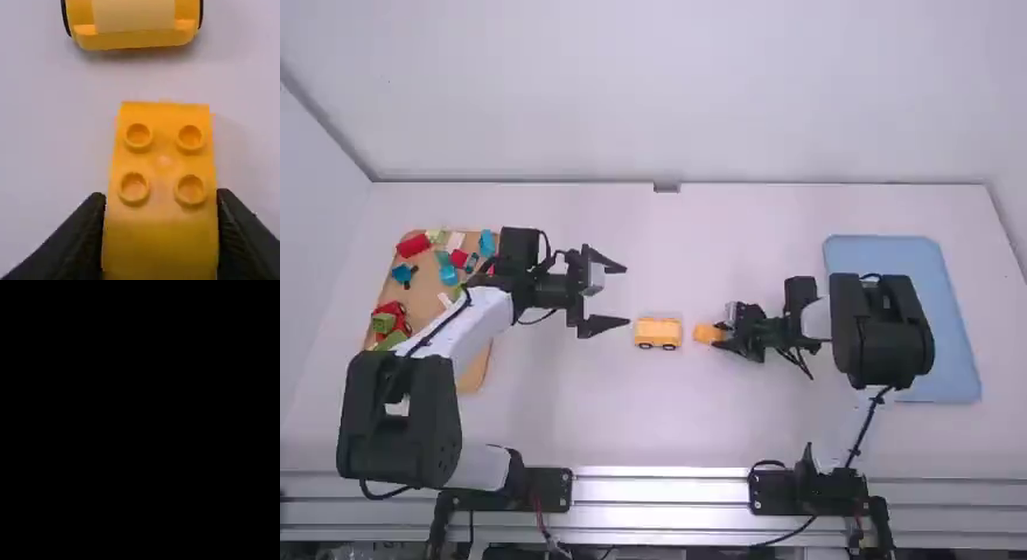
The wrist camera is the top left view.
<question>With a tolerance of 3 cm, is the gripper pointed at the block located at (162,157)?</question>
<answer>yes</answer>
